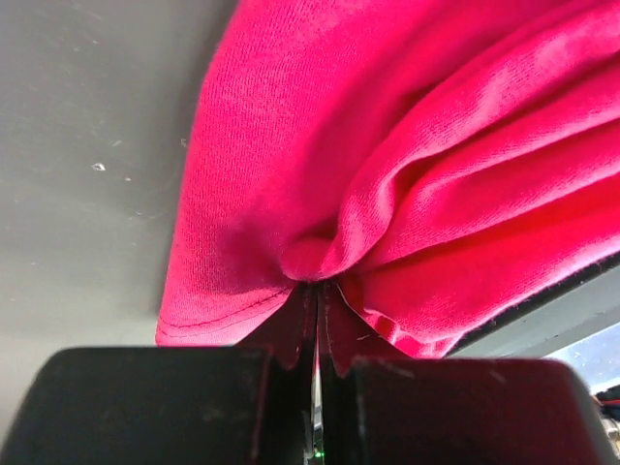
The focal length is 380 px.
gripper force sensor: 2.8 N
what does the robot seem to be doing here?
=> gripping or handling a piece of cloth
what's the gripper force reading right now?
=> 2.8 N
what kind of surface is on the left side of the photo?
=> a smooth, plain grey surface
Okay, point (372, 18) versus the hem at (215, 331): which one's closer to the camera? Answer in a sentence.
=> In the depth comparison of point (372, 18) and the hem at (215, 331), the closer one is point (372, 18).
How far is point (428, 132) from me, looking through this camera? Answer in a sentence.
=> The estimated depth of point (428, 132) from the camera is 3.2 in.
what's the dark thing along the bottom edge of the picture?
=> it's the gripper's pair of dark jaws.
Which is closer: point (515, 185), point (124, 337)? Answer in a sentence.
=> Of point (515, 185) and point (124, 337), the shallower in depth is point (515, 185).
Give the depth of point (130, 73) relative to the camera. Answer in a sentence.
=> Along the camera's viewing axis, point (130, 73) is 2.9 in out.
